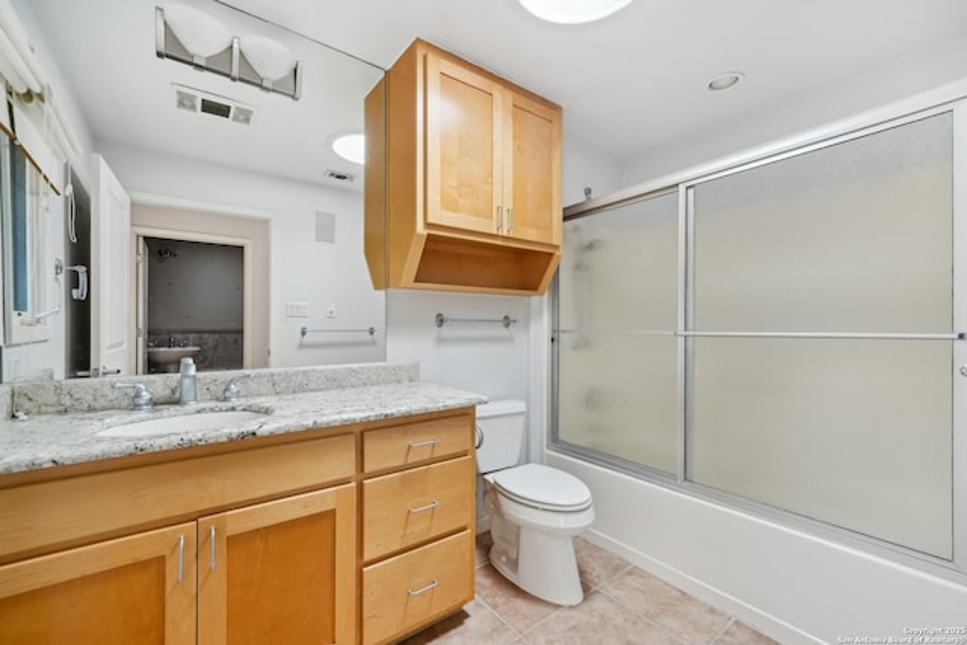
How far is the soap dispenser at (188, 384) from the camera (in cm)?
135.3
